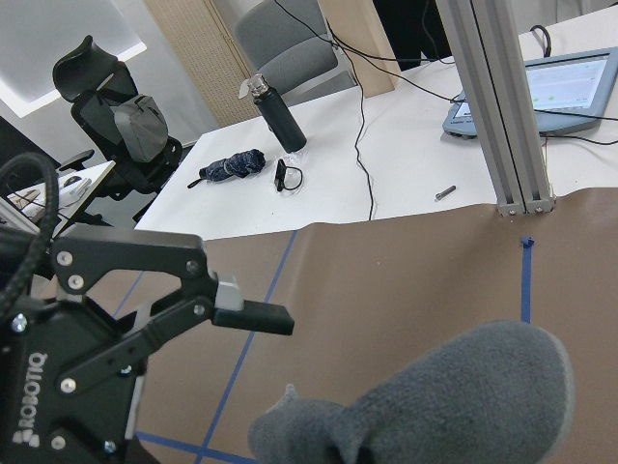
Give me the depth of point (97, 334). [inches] About 8.7 in.
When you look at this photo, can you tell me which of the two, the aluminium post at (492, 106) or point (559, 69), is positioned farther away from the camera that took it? My answer is point (559, 69).
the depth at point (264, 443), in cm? Maybe 19.5 cm.
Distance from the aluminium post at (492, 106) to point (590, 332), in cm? The distance is about 26.2 cm.
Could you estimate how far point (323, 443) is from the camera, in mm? The camera is 171 mm from point (323, 443).
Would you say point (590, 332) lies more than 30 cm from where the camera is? Yes.
